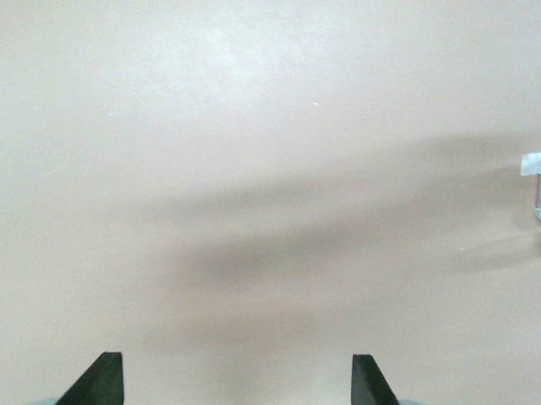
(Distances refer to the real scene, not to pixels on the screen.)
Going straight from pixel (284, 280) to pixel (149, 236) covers 21.1 cm.
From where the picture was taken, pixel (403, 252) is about 58.7 cm away.
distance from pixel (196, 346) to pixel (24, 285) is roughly 27.6 cm
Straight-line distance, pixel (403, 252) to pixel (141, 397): 48.3 cm.
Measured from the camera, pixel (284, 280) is 58.8 cm away.
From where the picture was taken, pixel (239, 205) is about 55.8 cm away.
